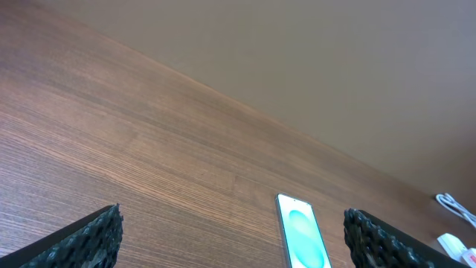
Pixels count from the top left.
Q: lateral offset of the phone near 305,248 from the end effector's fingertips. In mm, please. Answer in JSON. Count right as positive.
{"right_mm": 92}
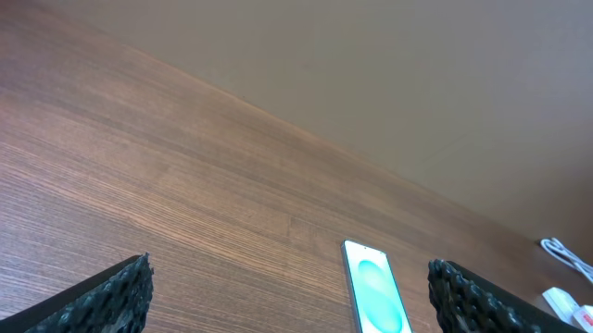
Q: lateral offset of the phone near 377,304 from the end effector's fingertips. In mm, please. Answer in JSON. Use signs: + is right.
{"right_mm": 90}
